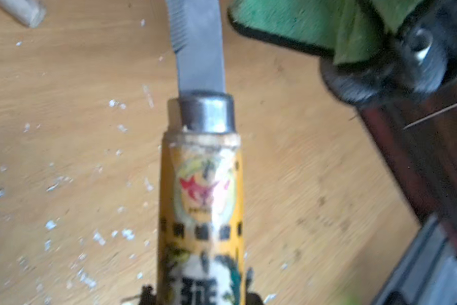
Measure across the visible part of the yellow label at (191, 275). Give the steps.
Real size ~ 1.7 cm
Edge pixels: (158, 275), (245, 275)
Size in pixels = 245 - 158 = 87 px
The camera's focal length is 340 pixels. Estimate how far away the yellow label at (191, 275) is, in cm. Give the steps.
Depth = focal length * real size / size in pixels = 340 * 1.7 / 87 = 6.6 cm
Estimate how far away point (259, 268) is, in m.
0.342
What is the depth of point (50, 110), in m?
0.289
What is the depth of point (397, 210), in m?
0.532
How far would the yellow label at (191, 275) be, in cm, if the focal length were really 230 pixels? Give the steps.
Depth = focal length * real size / size in pixels = 230 * 1.7 / 87 = 4.5 cm
